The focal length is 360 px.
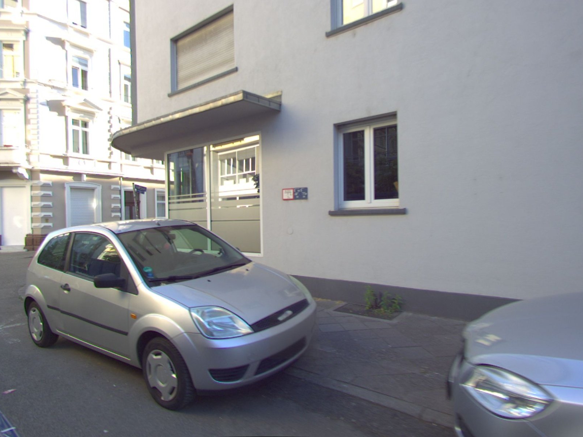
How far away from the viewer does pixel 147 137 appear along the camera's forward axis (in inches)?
343

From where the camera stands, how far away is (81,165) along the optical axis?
19.7 metres

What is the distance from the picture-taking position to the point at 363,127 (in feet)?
19.7

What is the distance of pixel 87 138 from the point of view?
20645 mm

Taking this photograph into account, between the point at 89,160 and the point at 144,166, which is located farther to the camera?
the point at 144,166

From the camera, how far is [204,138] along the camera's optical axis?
789 cm

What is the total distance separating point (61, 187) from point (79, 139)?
2.94m

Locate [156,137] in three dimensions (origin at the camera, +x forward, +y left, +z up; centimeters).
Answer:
(880, 332, 194)

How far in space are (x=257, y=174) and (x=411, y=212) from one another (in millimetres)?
3110

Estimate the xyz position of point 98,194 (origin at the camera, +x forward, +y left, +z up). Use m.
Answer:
(20.48, 11.25, 1.36)

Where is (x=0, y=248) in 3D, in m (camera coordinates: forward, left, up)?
(17.61, 14.82, -1.49)

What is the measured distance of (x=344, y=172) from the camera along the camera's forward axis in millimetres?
6165

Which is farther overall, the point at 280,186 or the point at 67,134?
the point at 67,134

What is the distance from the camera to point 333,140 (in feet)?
19.8

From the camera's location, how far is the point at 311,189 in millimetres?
6270

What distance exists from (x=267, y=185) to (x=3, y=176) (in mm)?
17959

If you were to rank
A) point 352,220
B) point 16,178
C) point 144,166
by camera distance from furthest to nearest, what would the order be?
1. point 144,166
2. point 16,178
3. point 352,220

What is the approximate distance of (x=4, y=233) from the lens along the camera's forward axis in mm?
17874

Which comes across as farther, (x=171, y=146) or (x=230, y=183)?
(x=171, y=146)

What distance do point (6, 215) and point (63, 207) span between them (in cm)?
267

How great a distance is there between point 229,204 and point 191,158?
264 centimetres

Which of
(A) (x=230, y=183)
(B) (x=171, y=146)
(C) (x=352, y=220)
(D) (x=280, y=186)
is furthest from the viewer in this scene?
(B) (x=171, y=146)

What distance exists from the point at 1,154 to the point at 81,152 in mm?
3839
